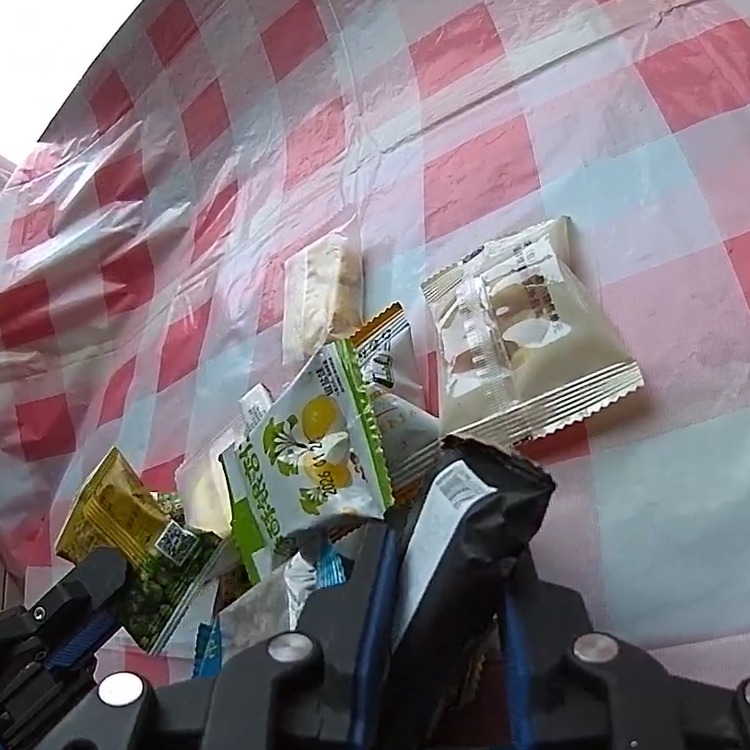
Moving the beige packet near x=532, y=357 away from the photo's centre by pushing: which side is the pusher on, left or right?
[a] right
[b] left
b

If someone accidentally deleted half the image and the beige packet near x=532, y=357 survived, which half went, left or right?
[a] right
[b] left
b

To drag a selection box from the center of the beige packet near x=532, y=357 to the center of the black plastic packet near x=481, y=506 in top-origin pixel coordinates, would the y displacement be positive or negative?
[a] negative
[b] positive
b

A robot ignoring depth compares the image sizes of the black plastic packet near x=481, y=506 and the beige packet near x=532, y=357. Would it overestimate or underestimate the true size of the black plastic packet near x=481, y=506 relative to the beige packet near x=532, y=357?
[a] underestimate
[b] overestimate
b

